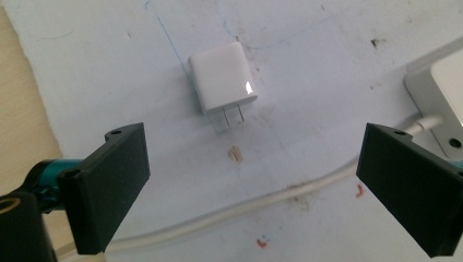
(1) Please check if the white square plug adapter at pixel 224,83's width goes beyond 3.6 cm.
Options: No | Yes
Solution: Yes
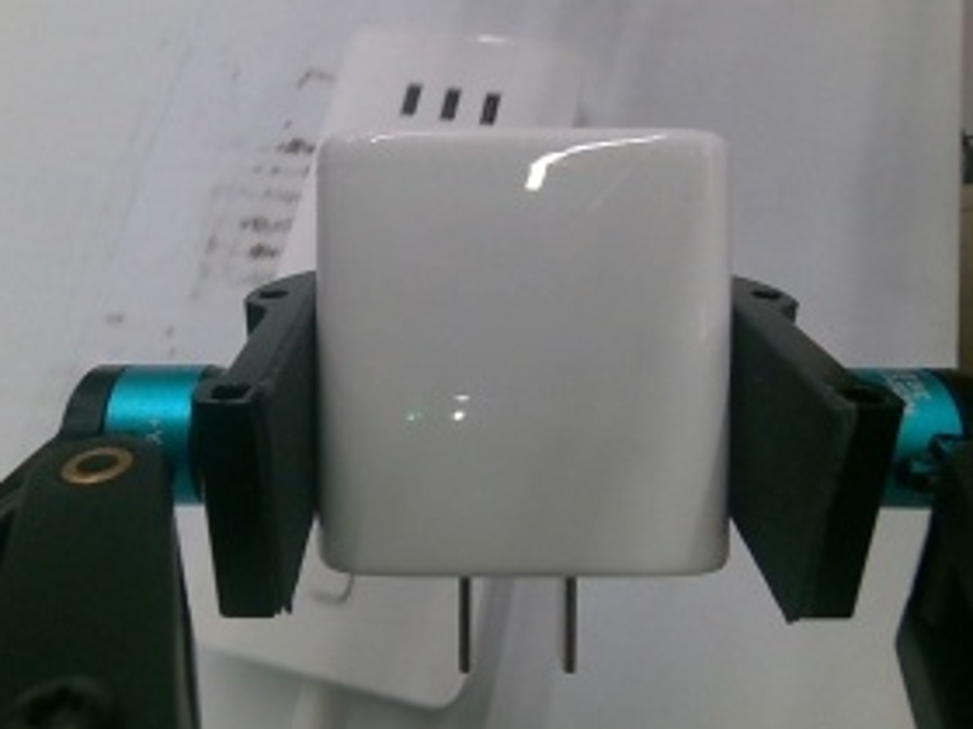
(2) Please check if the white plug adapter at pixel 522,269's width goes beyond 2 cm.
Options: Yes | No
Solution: Yes
